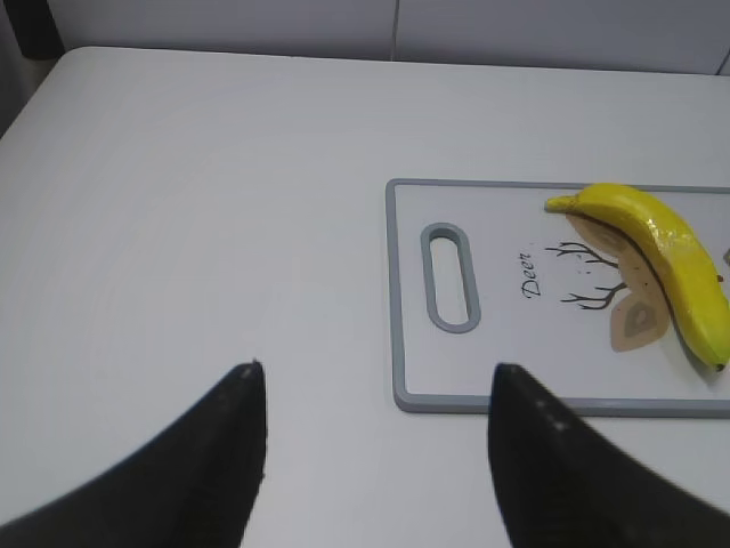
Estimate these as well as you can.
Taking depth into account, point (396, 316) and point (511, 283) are 98 millimeters apart.
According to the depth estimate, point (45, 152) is 543 millimeters from the camera.
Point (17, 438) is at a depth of 352 millimeters.
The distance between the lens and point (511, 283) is 444 millimeters.
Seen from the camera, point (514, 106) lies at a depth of 622 millimeters.
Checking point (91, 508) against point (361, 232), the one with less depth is point (91, 508).
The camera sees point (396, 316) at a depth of 421 millimeters.
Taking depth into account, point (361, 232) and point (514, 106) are 261 millimeters apart.
